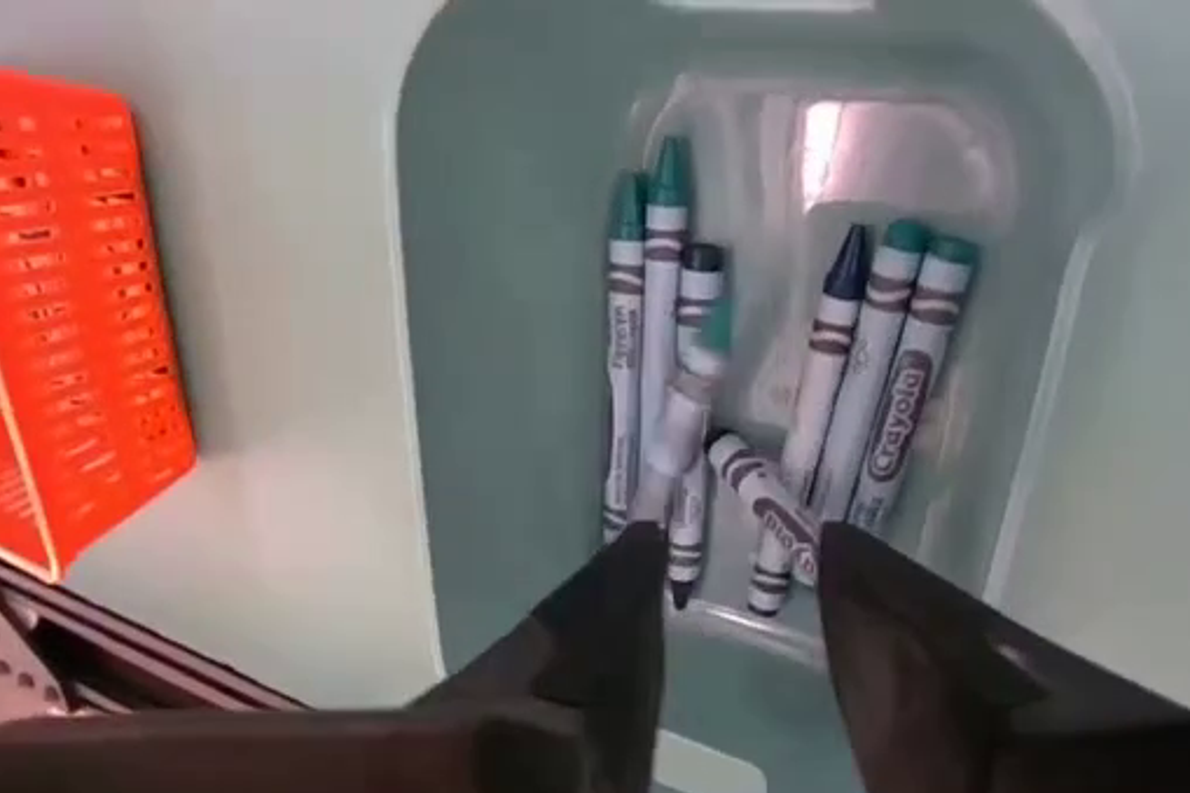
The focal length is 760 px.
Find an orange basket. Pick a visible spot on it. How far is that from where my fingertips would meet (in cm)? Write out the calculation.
Where the fingertips would meet: at (740, 561), depth ~ 11.0 cm
Orange basket: at (52, 429), depth ~ 21.3 cm
Ahead = object depth - fingertip depth = 21.3 - 11.0 = 10.3 cm
Right of the fingertips ~ -18.6 cm
Down from the fingertips ~ -1.9 cm
Distance = sqrt(ahead**2 + right**2 + down**2) = sqrt(10.3**2 + (-18.6)**2 + (-1.9)**2) = 21.3 cm
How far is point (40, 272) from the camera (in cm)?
20.2
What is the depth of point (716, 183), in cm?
15.1
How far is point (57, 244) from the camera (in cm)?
20.4
